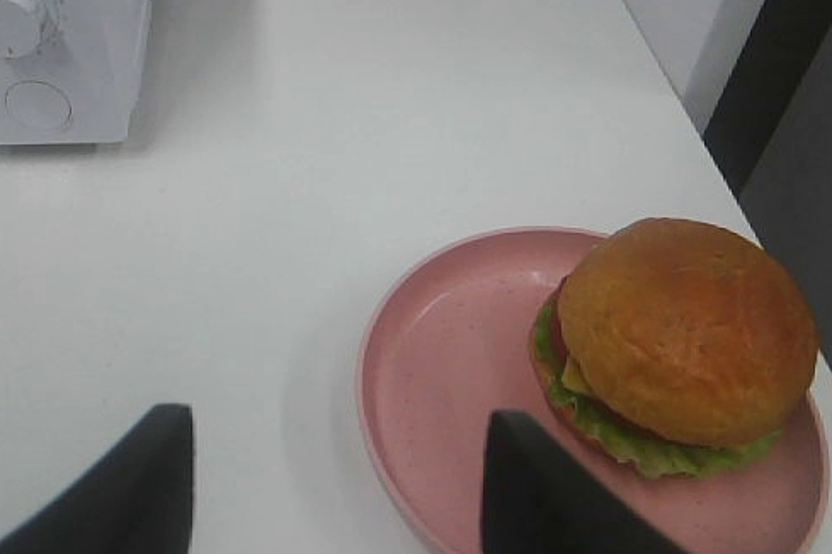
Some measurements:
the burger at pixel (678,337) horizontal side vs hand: right
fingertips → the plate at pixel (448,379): 295 mm
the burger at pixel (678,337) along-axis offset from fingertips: 196 mm
